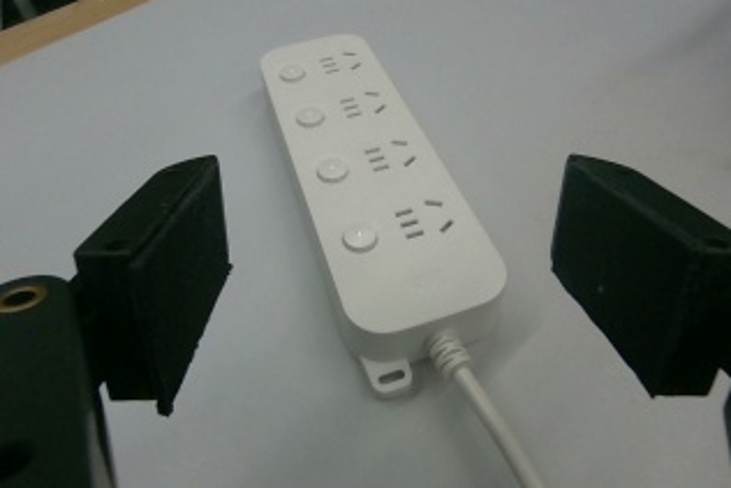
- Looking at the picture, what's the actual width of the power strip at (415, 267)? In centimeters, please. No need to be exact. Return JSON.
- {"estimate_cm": 7}
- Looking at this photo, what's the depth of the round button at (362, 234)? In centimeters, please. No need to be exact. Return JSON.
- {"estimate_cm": 21}
